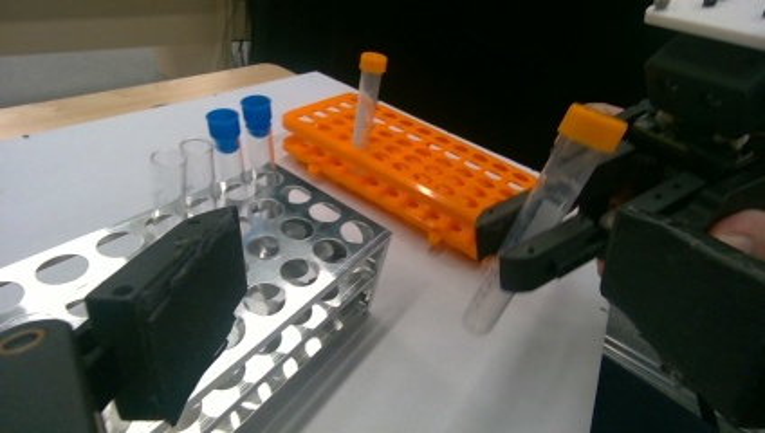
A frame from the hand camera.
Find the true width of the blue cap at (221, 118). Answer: 0.5 in
